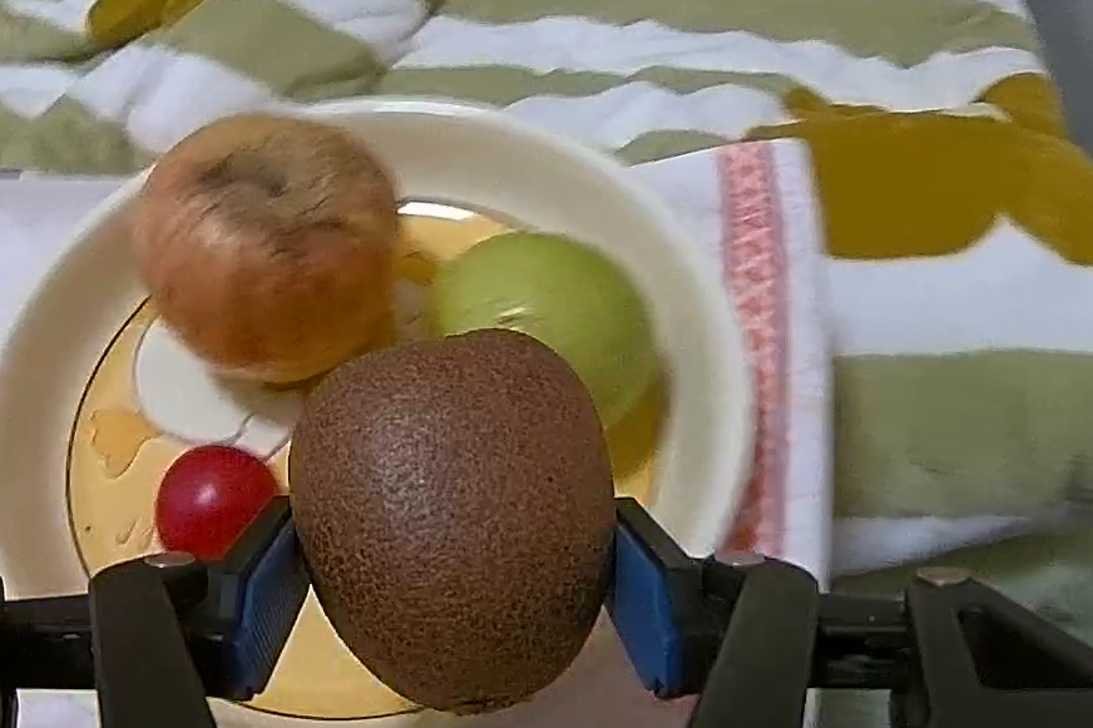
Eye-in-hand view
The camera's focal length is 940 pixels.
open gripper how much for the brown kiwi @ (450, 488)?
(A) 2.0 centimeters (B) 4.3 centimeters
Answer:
B
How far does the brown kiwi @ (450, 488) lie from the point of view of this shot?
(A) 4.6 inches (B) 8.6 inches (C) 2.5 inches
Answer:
A
